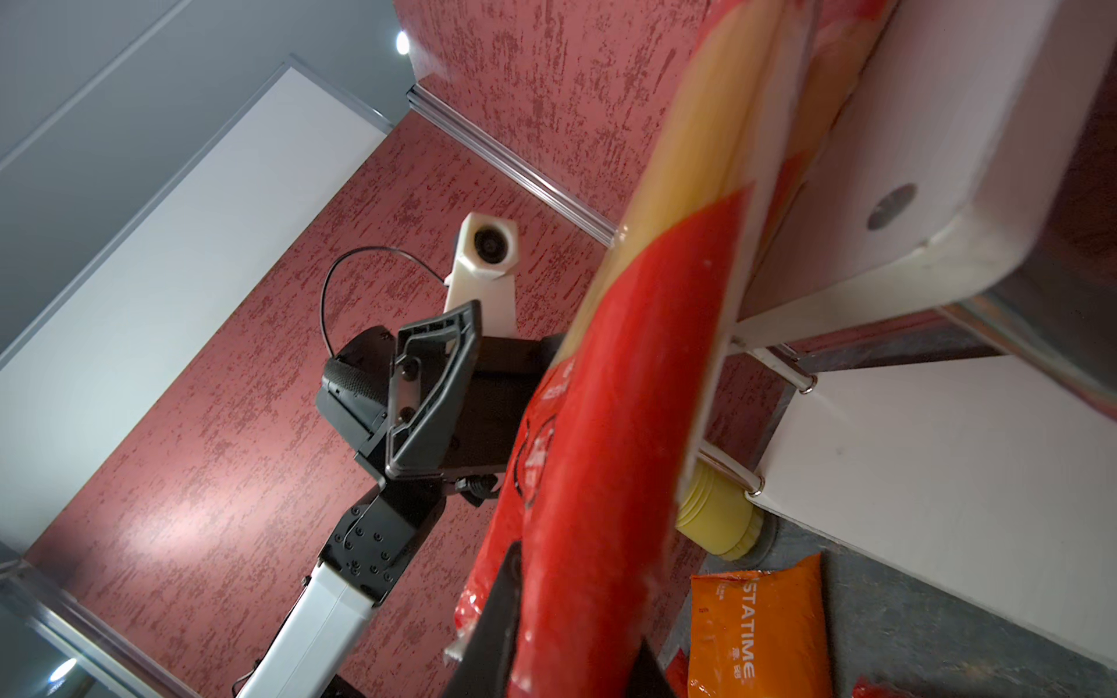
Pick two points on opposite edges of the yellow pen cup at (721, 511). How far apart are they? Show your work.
True size: about 10.2 cm
Opposite edges: (700, 546), (739, 483)
Apparent size = sqrt((739 - 700)^2 + (546 - 483)^2) = 74 px
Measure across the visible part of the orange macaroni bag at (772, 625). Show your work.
True size: about 15.3 cm
Opposite edges: (692, 625), (825, 625)
Apparent size = 825 - 692 = 133 px
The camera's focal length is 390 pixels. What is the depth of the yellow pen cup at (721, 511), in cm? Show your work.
Depth = focal length * true size / apparent size = 390 * 10.2 / 74 = 53.8 cm
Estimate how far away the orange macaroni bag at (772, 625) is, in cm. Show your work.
Depth = focal length * true size / apparent size = 390 * 15.3 / 133 = 44.9 cm
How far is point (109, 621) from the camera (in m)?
0.622
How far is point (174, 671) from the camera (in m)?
0.618
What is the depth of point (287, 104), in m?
0.833
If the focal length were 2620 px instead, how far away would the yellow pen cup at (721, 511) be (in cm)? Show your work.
Depth = focal length * true size / apparent size = 2620 * 10.2 / 74 = 361.1 cm
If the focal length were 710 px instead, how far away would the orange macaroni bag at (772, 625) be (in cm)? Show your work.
Depth = focal length * true size / apparent size = 710 * 15.3 / 133 = 81.7 cm
